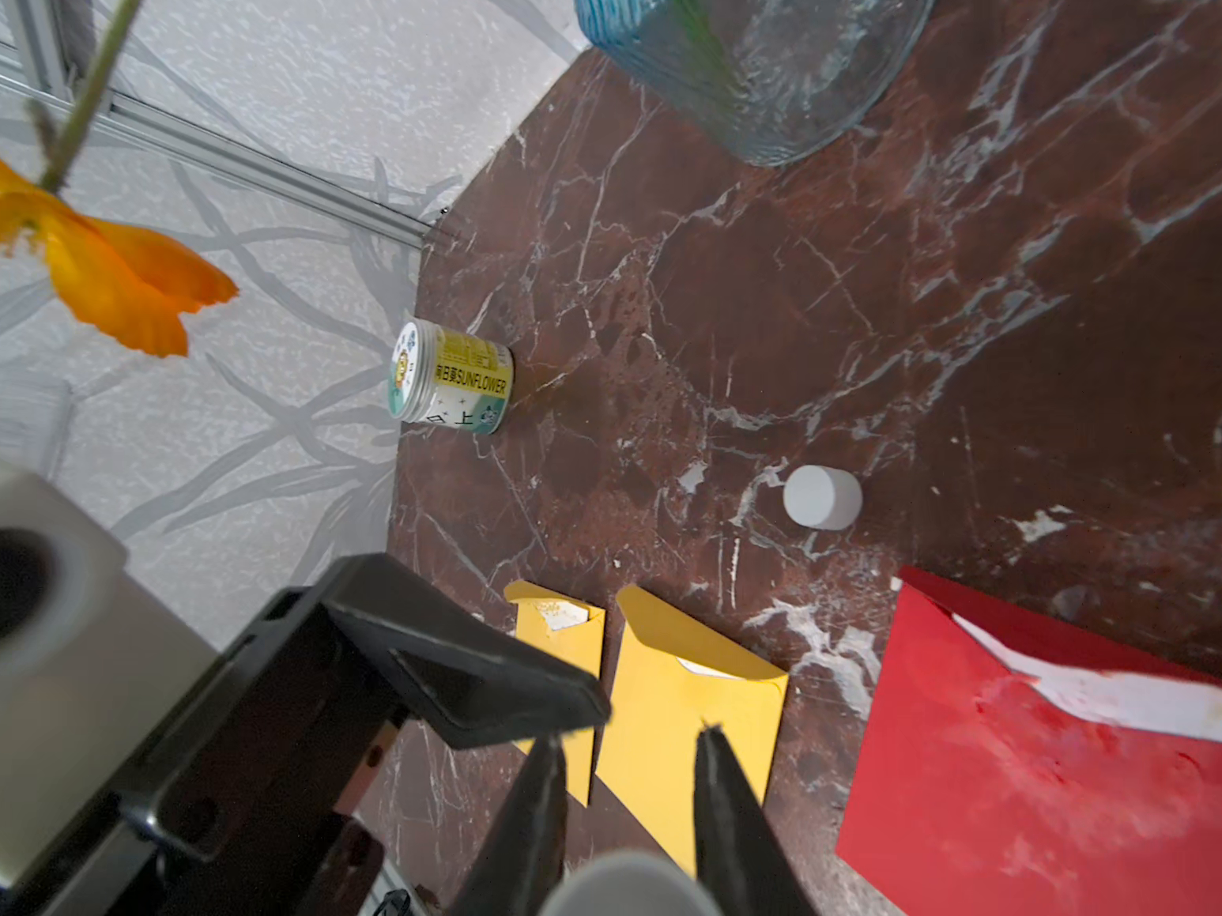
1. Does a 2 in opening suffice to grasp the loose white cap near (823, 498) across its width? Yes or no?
Yes
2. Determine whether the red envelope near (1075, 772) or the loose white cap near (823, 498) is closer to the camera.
The red envelope
